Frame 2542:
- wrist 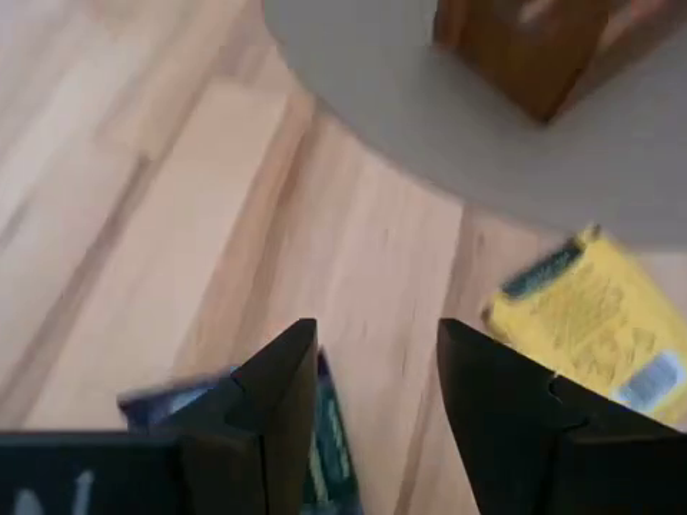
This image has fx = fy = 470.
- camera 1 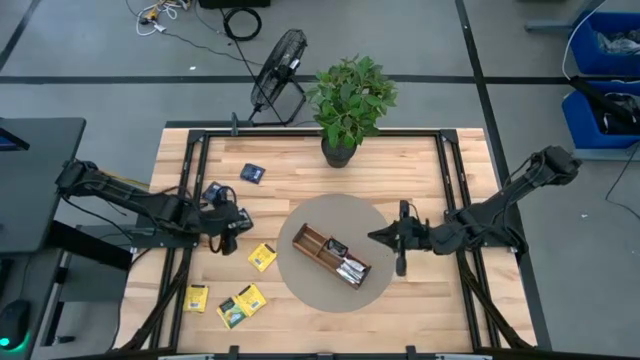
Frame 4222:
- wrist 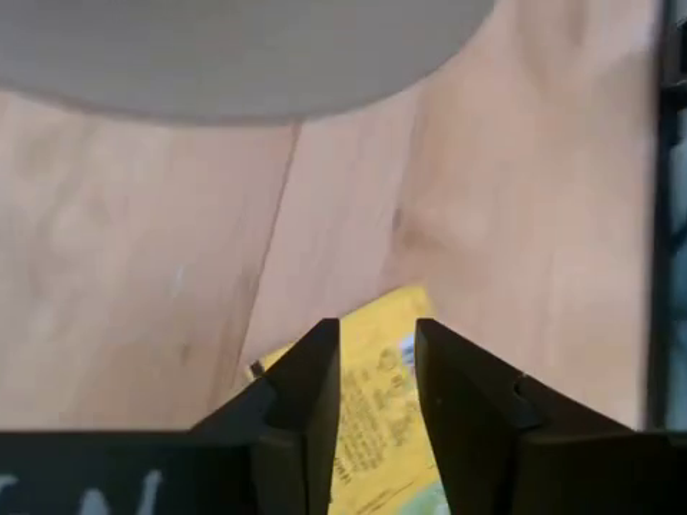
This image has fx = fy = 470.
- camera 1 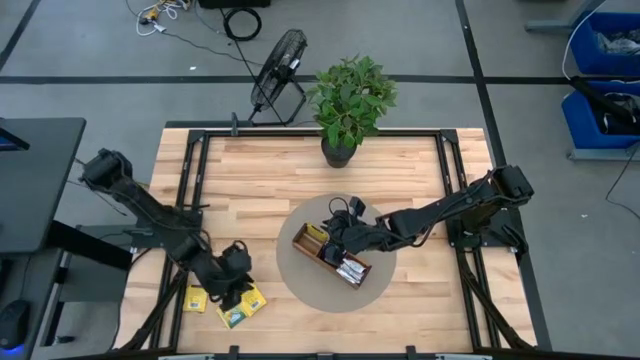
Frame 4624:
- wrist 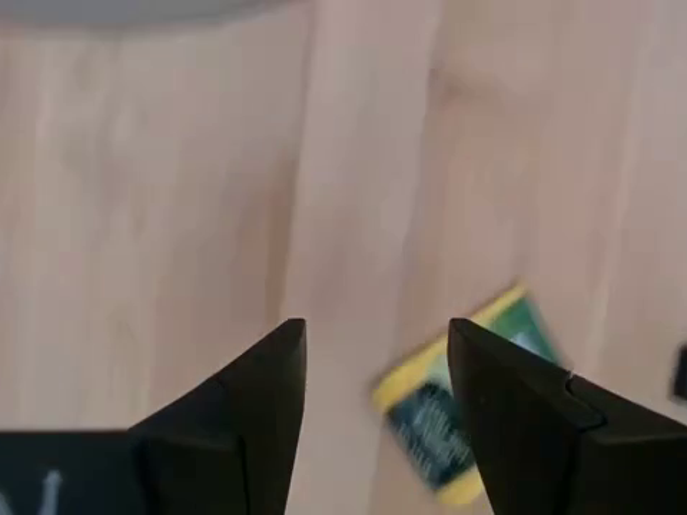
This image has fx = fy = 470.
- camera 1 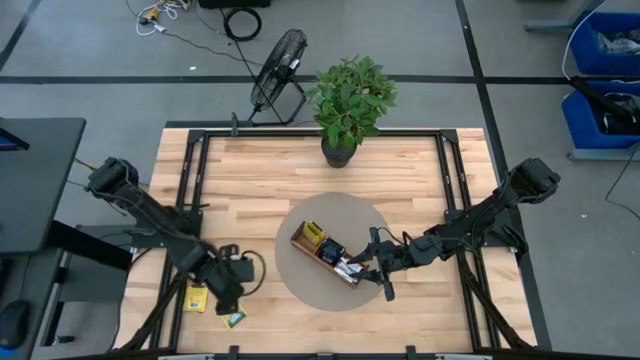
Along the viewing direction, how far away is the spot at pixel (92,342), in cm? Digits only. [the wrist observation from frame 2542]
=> 17.6
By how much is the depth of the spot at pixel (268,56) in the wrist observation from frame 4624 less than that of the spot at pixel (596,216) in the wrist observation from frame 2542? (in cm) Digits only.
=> 3.3
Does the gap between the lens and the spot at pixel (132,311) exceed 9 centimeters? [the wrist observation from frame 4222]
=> Yes
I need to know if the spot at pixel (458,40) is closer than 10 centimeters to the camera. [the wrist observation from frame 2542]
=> No
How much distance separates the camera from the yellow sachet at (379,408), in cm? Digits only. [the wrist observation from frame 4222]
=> 16.7
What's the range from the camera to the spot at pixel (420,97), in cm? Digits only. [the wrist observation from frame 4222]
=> 20.8
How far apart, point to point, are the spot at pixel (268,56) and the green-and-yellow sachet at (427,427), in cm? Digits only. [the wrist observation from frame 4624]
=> 15.6
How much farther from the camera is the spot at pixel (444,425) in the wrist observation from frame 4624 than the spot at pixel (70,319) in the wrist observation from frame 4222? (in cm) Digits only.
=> 4.8
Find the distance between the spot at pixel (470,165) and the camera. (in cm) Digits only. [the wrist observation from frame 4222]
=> 21.3
